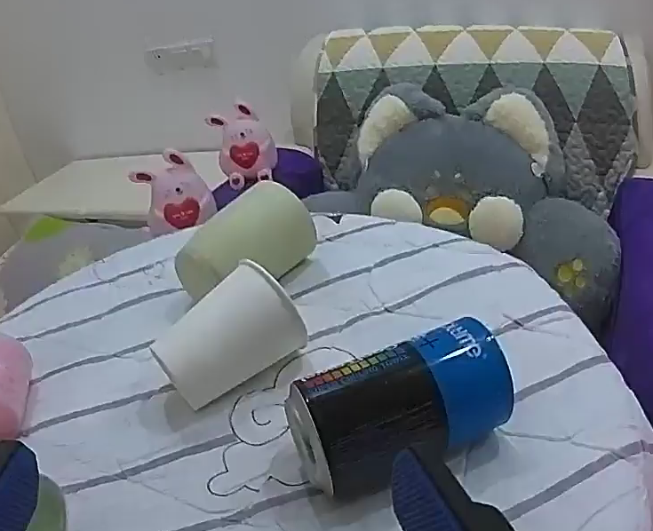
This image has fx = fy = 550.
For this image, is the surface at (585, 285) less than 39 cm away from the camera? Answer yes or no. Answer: No
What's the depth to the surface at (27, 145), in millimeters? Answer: 1949 mm
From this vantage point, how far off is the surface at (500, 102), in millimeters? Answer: 904 mm
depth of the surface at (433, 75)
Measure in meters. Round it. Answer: 1.02 m
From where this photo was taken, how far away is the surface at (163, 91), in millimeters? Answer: 1547 mm
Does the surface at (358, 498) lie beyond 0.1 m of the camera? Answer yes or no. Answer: Yes
